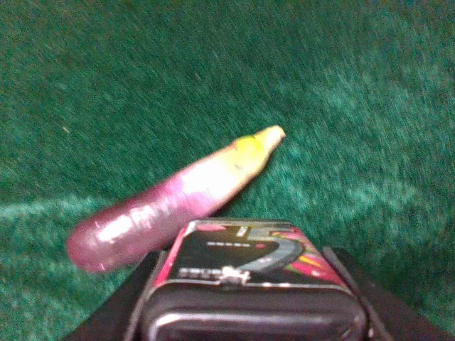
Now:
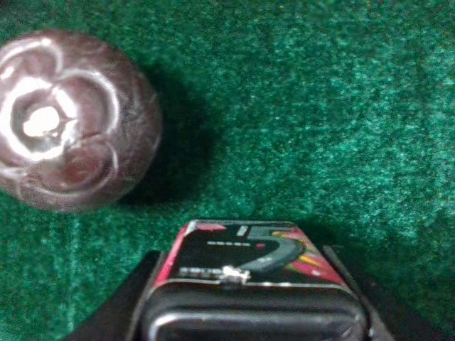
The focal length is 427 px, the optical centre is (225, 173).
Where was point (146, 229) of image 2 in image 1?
out of view
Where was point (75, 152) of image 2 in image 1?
out of view
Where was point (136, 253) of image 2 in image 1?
out of view
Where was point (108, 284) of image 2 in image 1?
out of view
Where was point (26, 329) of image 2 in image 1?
out of view
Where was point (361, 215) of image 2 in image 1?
out of view
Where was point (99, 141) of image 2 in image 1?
out of view
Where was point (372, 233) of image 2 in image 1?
out of view
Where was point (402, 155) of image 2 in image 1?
out of view
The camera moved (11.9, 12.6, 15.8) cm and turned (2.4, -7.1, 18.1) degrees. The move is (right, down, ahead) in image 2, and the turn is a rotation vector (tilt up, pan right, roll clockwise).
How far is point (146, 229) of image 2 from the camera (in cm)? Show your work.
Match in image 1: out of view, so can't triangulate
Depth by eye ≈ 17.6 cm
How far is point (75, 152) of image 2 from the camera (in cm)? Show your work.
Match in image 1: out of view, so can't triangulate
Depth by eye ≈ 12.1 cm
